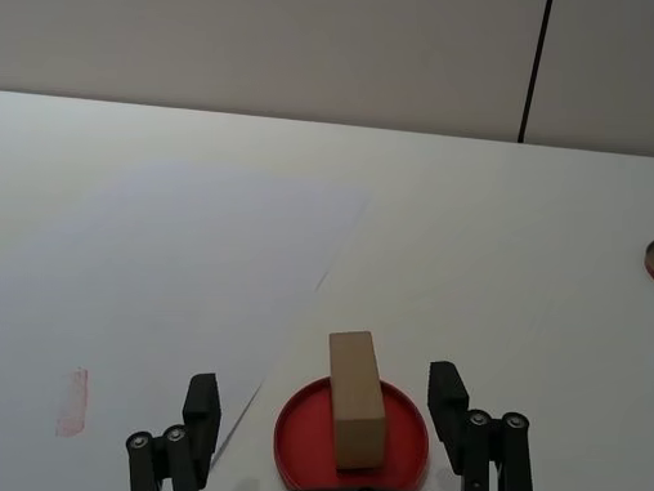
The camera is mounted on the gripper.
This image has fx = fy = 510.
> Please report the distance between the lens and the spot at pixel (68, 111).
Roughly 53.5 cm.
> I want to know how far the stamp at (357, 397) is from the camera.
Roughly 19.4 cm.
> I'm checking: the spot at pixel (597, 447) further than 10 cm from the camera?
Yes.
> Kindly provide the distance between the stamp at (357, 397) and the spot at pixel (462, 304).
Roughly 11.8 cm.
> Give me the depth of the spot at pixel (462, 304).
Roughly 29.0 cm.
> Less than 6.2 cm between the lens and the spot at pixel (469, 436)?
No.
